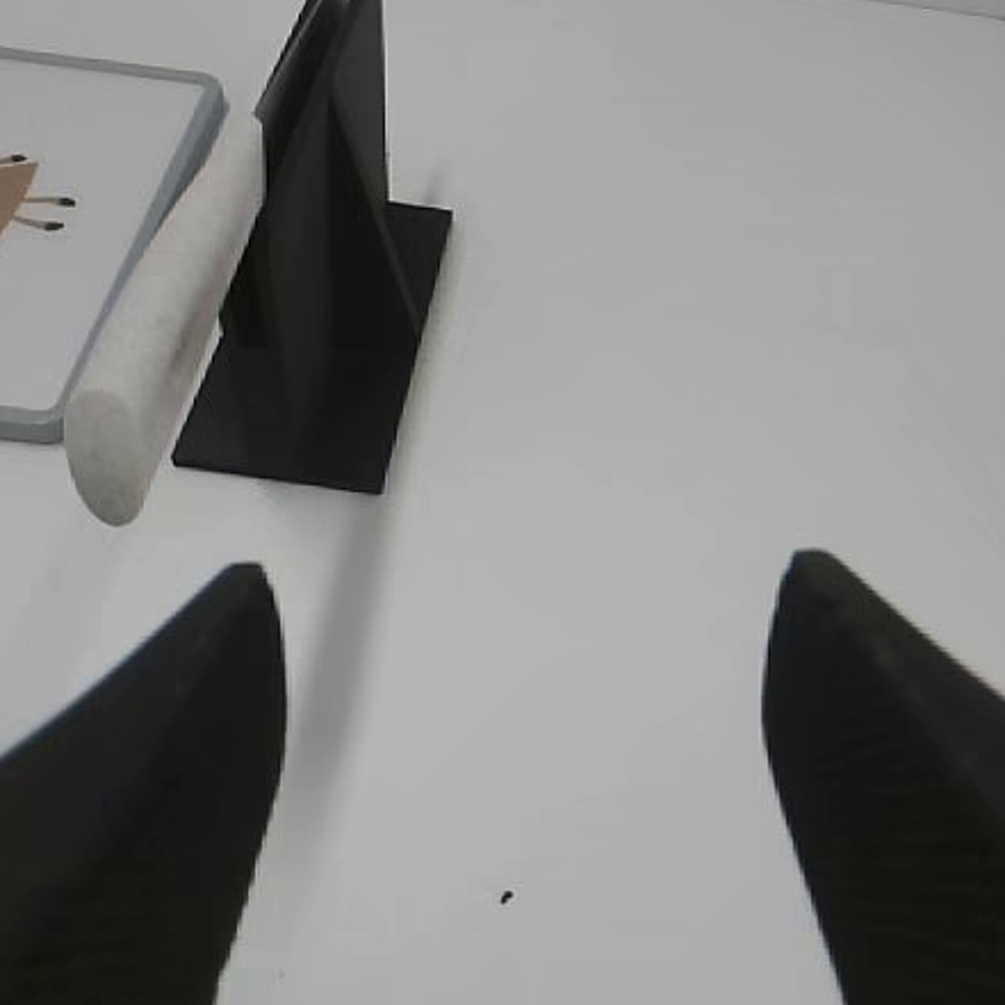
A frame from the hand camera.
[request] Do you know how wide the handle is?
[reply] Approximately 22 millimeters.
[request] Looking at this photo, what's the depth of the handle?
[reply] Close to 253 millimeters.
